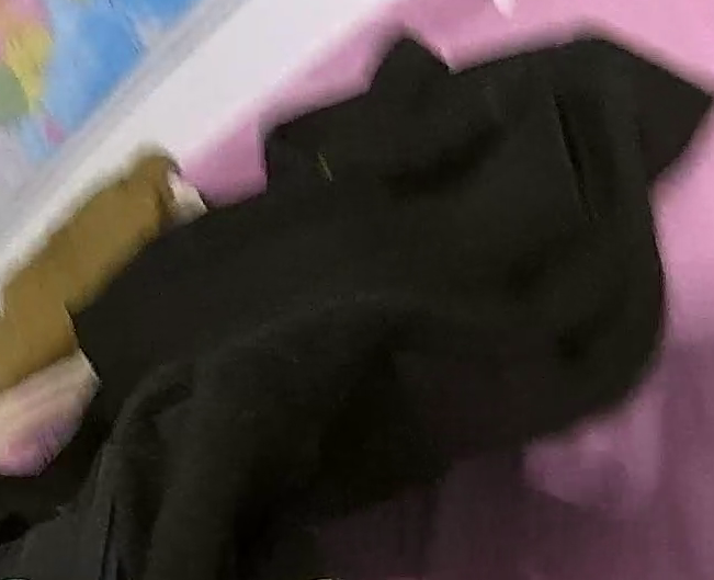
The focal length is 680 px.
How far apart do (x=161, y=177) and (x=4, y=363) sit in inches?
9.92

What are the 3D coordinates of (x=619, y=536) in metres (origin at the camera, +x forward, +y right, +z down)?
(0.181, 0.082, 0.070)

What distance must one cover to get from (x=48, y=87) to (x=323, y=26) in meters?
0.298

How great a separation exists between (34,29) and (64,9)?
4.5cm

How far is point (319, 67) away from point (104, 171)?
0.942 feet

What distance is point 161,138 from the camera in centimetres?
67.8

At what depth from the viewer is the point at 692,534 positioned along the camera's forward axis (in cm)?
16.4

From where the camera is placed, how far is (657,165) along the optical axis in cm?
25.3

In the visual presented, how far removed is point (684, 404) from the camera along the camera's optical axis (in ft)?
0.629

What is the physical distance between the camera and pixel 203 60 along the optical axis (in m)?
0.611

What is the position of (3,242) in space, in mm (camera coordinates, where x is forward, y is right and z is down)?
(813, -468, -67)

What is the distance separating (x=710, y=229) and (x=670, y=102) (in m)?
0.073

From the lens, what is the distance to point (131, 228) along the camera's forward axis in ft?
1.992

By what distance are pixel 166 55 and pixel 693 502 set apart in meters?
0.587

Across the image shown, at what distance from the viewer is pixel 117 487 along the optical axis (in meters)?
0.094

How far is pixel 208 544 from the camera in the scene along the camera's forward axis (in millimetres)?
83

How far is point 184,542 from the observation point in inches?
3.21

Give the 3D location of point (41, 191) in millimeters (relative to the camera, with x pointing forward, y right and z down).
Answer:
(744, -376, -123)
